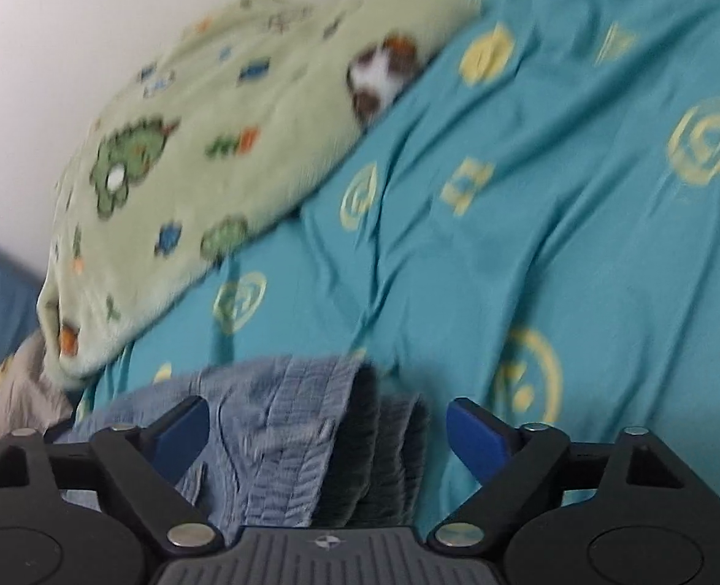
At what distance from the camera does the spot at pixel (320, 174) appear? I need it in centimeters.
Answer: 50.1
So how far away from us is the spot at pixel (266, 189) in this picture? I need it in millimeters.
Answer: 519
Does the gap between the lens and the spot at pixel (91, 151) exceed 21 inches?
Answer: Yep.
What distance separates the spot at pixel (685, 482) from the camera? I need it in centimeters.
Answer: 6.3
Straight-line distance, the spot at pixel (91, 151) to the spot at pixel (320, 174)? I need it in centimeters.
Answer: 51.4
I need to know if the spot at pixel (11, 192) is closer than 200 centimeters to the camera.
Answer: Yep.
